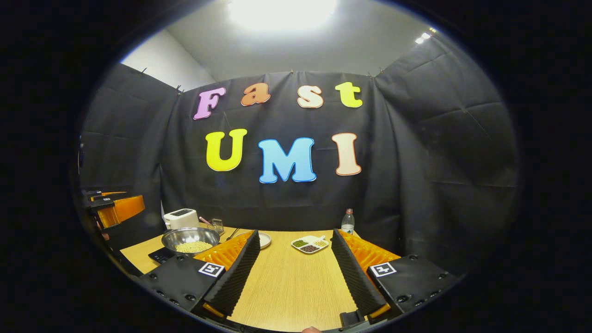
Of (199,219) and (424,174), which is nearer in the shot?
(424,174)

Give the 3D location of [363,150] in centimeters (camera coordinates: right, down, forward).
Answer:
(44.4, -15.0, 90.5)

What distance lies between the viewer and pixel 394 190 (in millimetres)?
768

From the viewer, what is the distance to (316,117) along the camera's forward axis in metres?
0.948

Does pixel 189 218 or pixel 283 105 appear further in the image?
pixel 283 105

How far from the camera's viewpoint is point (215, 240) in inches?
19.50

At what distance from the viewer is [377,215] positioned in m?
0.820

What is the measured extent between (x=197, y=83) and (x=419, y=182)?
3.152 meters

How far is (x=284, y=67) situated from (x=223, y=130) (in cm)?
176.4

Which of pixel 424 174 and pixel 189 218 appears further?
pixel 189 218

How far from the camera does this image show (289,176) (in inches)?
36.59

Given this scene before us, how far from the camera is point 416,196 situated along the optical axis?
0.589 metres

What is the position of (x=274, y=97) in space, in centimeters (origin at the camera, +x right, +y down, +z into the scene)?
(-16.4, -61.4, 97.7)

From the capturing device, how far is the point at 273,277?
40.2 cm

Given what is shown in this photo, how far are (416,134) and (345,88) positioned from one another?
0.666 meters

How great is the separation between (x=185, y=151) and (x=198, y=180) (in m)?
0.284

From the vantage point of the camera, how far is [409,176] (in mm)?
654

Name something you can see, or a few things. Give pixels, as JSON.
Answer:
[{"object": "square coded marker", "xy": [381, 269]}]
